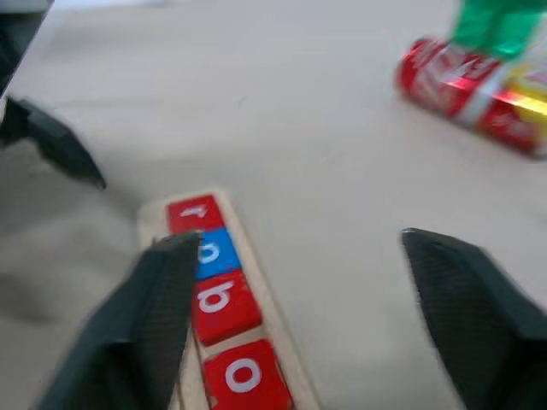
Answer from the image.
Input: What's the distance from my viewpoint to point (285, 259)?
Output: approximately 19.1 centimetres
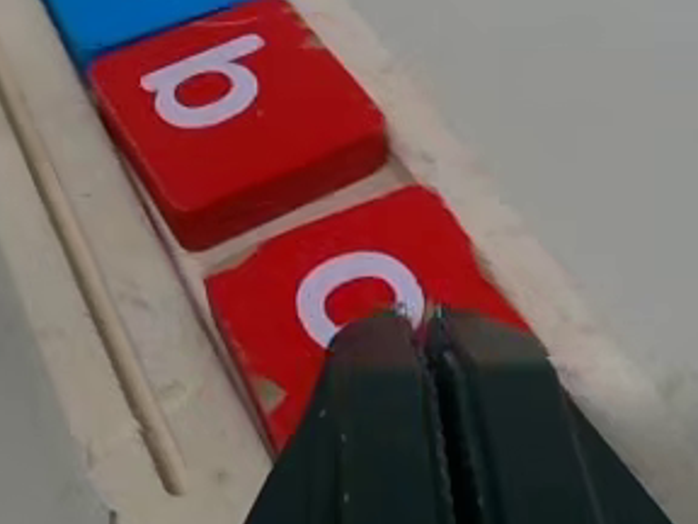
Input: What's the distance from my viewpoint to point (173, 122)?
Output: approximately 12.6 centimetres
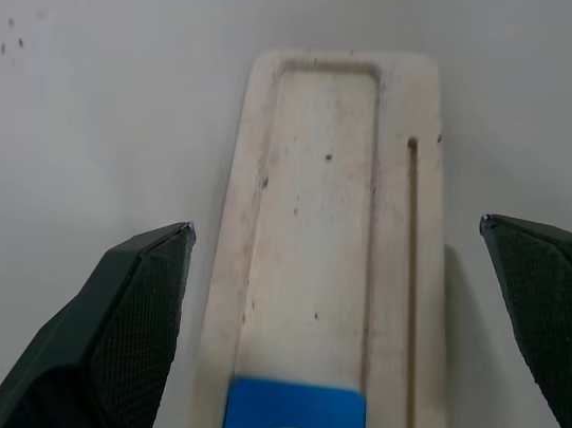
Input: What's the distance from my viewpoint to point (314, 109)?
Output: approximately 13.8 centimetres
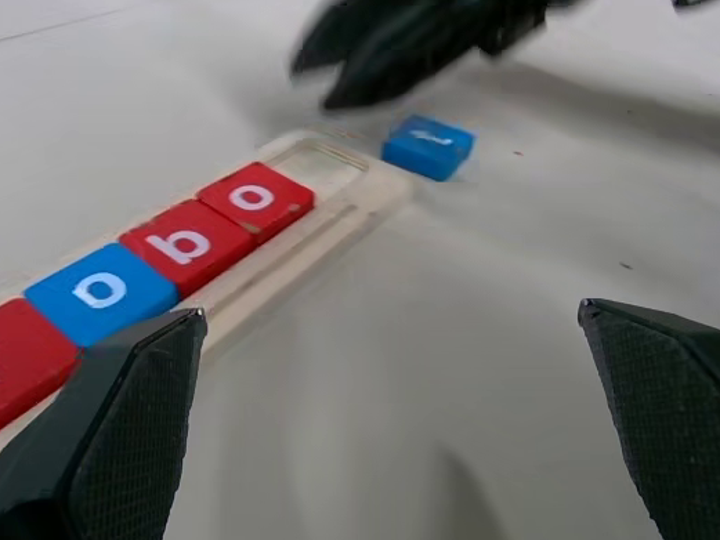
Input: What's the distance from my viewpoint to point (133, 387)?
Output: approximately 7.1 centimetres
